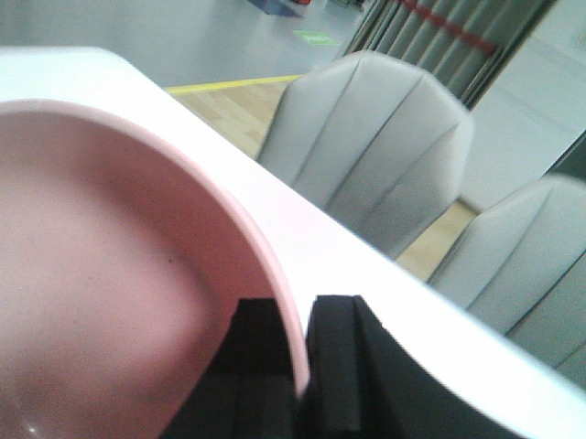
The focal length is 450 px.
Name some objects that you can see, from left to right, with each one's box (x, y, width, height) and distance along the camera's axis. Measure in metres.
white upholstered chair: [258, 51, 215, 206], 1.140 m
white upholstered chair: [429, 176, 157, 213], 1.002 m

